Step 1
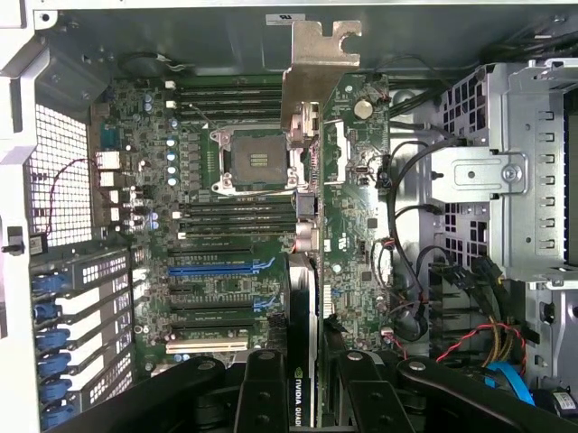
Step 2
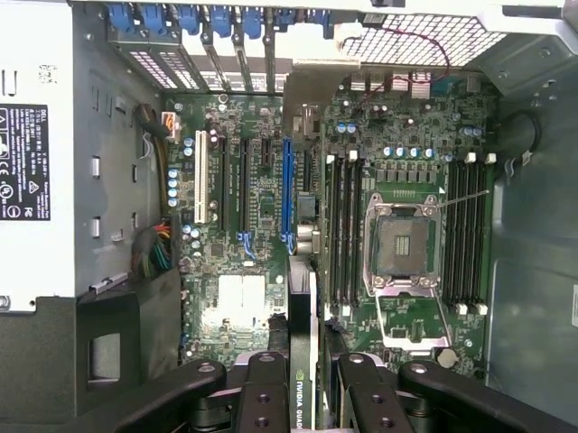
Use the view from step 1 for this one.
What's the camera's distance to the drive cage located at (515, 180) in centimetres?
Close to 31.3cm.
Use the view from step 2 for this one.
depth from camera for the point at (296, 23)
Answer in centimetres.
About 23.1cm from the camera.
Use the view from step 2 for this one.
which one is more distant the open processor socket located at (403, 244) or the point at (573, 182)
The open processor socket located at (403, 244), it's more distant.
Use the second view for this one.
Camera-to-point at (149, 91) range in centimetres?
The camera is 31.0cm from the point at (149, 91).
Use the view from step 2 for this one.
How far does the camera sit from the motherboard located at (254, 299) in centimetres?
The depth is 35.2cm.
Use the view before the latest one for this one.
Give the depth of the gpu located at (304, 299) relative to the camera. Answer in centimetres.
13.8cm.
